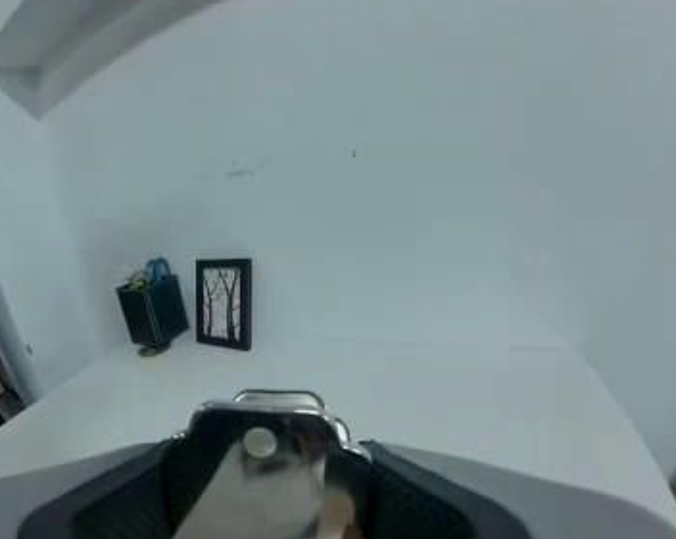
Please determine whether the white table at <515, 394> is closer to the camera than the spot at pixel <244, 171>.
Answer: yes
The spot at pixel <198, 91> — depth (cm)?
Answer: 40.3 centimetres
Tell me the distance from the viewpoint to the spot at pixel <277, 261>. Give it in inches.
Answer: 18.0 inches
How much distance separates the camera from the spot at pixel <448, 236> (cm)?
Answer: 40.0 centimetres
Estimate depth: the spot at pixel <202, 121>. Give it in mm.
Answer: 417 millimetres
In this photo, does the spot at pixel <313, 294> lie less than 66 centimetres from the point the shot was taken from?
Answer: yes
